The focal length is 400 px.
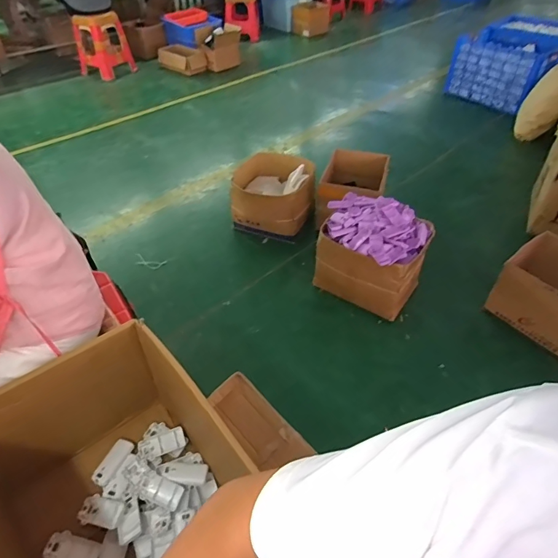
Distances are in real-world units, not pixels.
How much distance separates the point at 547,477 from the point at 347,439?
42.57 inches

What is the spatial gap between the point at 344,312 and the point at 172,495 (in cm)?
88.4

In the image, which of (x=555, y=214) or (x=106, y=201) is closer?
(x=555, y=214)

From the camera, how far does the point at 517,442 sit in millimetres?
190

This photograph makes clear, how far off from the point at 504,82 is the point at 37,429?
101.57 inches

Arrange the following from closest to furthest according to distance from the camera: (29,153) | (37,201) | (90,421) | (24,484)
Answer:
(37,201) → (24,484) → (90,421) → (29,153)

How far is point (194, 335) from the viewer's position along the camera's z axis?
135.5cm

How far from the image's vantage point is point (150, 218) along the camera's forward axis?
5.962ft

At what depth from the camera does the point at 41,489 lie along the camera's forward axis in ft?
2.505

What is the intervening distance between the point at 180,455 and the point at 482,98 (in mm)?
2502

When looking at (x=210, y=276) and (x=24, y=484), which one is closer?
(x=24, y=484)

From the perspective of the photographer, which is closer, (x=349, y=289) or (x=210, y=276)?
(x=349, y=289)

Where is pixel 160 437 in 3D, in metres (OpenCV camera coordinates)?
(-0.252, 0.338, 0.850)

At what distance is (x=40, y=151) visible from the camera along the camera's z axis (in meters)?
2.169

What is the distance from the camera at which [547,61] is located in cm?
223.9

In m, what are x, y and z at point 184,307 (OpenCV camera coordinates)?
(-0.348, 0.105, 1.475)

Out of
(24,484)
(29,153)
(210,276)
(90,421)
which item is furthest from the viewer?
(29,153)

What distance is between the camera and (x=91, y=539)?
0.733 meters

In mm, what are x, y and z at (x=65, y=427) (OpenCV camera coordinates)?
(-434, 302, 813)

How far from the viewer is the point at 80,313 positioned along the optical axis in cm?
73.2

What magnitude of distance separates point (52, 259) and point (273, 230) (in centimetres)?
109.9

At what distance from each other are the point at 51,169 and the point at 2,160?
1676 millimetres

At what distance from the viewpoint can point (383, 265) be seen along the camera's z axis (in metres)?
1.273
